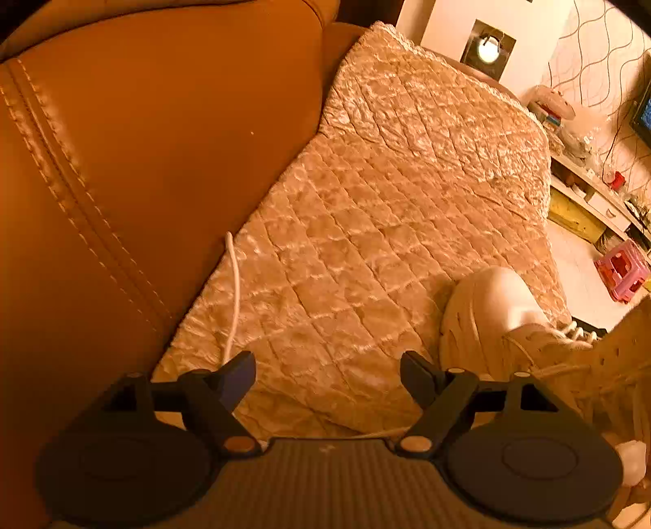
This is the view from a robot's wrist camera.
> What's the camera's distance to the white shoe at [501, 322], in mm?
226
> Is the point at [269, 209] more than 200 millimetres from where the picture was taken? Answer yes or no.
Yes
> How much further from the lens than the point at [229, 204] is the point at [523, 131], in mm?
201
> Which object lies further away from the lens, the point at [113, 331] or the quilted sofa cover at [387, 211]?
quilted sofa cover at [387, 211]
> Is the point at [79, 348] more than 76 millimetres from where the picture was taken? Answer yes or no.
Yes
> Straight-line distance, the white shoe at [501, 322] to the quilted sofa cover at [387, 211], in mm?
213
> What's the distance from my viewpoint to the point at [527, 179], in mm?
512
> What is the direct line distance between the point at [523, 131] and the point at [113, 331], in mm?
755
